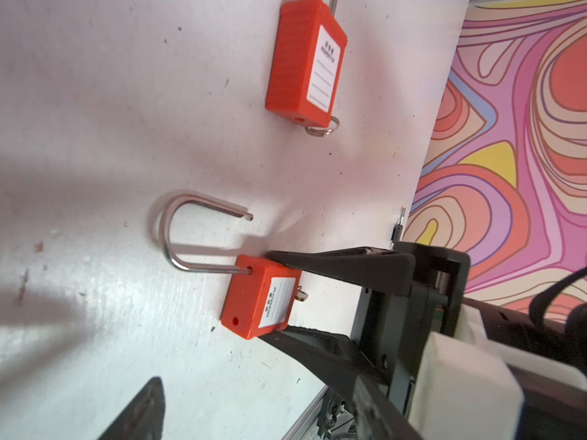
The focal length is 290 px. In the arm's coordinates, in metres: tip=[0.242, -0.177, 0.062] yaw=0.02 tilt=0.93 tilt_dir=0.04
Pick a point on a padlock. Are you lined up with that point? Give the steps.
Padlock: pixel (312, 40)
Spot straight below the gripper: (154, 324)
Offset right in the picture ≈ 0.086 m
Offset up in the picture ≈ 0.103 m
Picture right, in the arm's axes = (cos(yaw), sin(yaw)) = (cos(0.02), sin(0.02)) = (1.000, 0.020)
Picture up, in the arm's axes = (-sin(yaw), cos(yaw)) = (-0.020, 1.000)
Move = offset right × picture right + offset up × picture up = 0.086 × (1.000, 0.020) + 0.103 × (-0.020, 1.000) = (0.084, 0.105) m
Goal = tip + move = (0.242, -0.177) + (0.084, 0.105) = (0.326, -0.072) m
Distance to move = √(0.084² + 0.105²) = 0.134 m
Lined up (within 0.02 m)? 0.134 ≥ 0.02, so no
